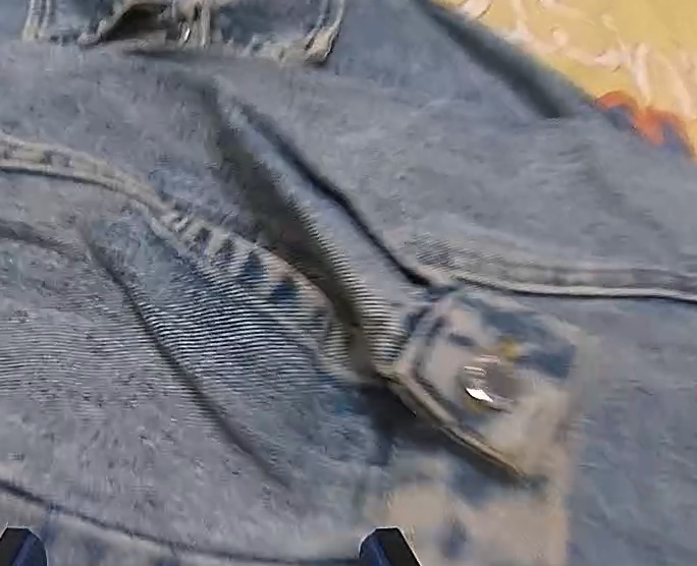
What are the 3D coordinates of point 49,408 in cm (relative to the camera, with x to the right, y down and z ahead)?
(-7.6, 3.1, 14.5)

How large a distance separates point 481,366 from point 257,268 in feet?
0.23

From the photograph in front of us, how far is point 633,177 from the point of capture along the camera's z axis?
229 millimetres

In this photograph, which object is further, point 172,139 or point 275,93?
point 275,93

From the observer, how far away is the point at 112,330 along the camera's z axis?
0.16 m

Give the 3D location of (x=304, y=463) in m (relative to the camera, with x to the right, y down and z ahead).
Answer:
(-0.010, 0.044, 0.150)

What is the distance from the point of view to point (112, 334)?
162mm

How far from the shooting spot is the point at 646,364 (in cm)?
18.0

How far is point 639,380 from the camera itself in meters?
0.18

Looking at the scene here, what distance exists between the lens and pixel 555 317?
0.635 feet

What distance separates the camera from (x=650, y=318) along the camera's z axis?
18.9 cm

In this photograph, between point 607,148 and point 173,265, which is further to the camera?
point 607,148

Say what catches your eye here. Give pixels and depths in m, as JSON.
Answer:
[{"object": "light blue denim jacket", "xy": [117, 288], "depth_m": 0.170}]

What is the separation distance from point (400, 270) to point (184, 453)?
8.3 cm

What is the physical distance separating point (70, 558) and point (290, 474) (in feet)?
0.19

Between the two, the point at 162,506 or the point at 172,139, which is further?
the point at 172,139

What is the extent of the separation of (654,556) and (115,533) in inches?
5.59

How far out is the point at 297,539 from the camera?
13.8cm
